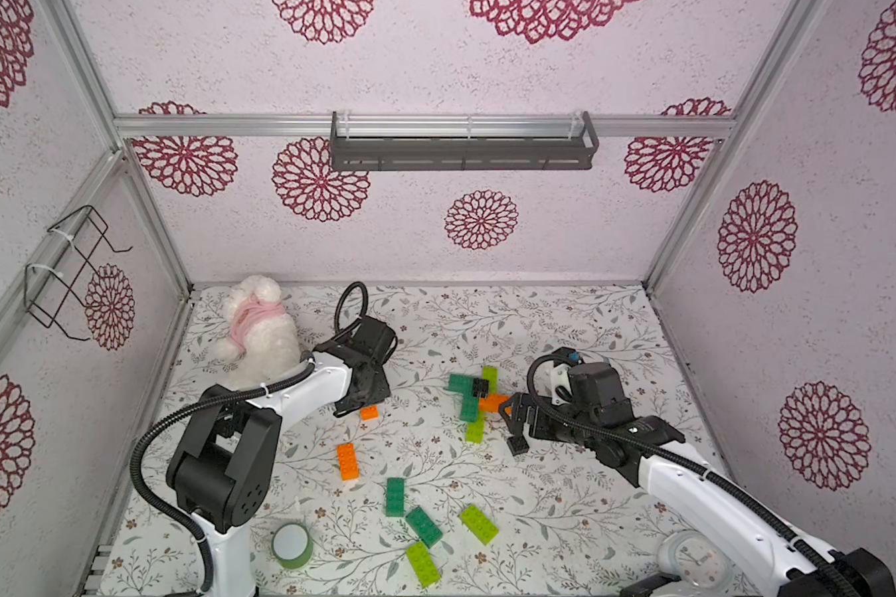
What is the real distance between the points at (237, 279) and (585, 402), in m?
0.787
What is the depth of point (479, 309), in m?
1.195
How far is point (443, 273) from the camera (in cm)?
126.6
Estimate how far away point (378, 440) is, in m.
0.971
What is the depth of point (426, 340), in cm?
113.2
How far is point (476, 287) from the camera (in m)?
1.243
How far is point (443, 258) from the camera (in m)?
1.233
